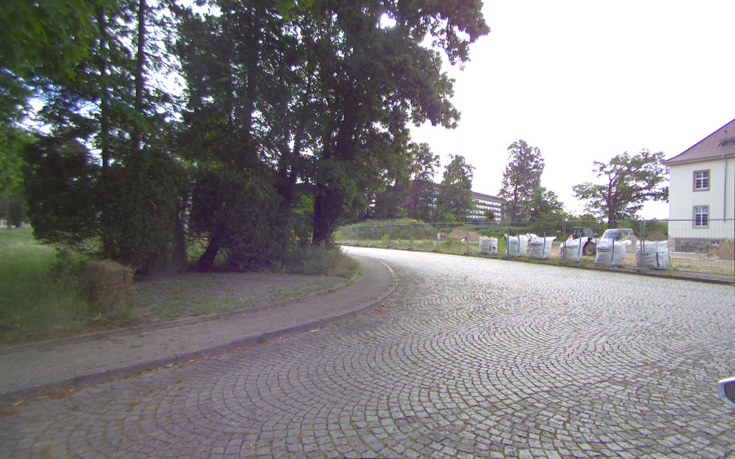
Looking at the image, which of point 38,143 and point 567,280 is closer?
point 38,143

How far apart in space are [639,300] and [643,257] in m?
9.29

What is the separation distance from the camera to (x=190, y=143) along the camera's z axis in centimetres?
1105

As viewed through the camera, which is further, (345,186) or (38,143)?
(345,186)

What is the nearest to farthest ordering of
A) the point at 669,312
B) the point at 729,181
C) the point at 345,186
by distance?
1. the point at 669,312
2. the point at 345,186
3. the point at 729,181

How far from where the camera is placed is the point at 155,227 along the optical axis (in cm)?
979

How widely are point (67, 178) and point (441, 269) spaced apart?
1172 cm

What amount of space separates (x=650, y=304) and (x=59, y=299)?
10.9m

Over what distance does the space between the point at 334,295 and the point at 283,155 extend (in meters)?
6.71

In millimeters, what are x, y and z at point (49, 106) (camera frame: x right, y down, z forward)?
(-5699, -2146, 6701)

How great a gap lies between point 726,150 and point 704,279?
37.5 metres

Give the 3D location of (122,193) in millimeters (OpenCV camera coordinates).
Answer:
(-5837, -871, 8878)

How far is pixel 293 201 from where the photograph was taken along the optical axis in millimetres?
19641

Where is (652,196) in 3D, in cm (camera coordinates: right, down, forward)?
(5384, -652, 7187)

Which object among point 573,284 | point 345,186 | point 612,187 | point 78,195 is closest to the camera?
point 78,195

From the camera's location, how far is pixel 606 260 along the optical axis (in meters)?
16.7

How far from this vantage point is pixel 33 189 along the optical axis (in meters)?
8.72

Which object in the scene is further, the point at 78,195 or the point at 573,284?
the point at 573,284

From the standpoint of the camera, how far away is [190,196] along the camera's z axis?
12.0 m

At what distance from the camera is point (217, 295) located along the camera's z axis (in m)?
7.78

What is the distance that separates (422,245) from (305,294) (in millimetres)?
22103

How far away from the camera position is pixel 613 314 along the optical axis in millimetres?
7071

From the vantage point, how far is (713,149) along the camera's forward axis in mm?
40348
